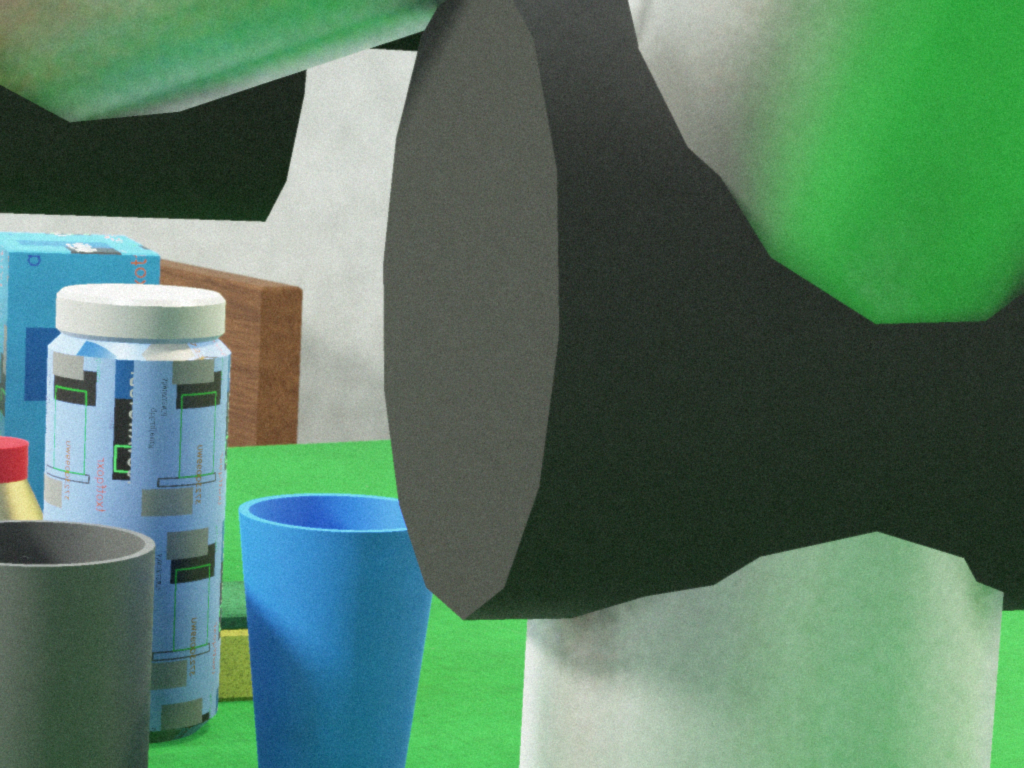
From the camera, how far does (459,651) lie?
3.196 ft

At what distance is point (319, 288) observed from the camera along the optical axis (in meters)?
3.567

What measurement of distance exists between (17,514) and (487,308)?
0.557 metres

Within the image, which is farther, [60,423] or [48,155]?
[60,423]

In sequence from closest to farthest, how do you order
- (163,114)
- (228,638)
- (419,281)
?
(419,281)
(163,114)
(228,638)

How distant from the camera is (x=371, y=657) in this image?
2.461 ft

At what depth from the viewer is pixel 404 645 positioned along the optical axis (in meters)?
0.758

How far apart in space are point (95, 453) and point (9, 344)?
0.161 m

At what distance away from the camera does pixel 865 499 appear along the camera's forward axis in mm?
345

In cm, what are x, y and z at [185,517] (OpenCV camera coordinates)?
(-11.1, 4.5, 80.9)

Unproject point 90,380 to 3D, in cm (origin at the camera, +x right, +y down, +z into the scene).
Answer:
(-14.1, -0.1, 79.7)

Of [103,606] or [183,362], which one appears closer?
[103,606]

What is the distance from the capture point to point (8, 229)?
344.6 cm

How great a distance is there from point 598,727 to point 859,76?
0.114 m

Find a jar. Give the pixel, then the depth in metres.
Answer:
(149, 463), 0.800 metres

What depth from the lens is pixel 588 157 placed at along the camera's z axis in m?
0.325

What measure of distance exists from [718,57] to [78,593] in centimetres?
43.8

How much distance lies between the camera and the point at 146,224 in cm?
349.2
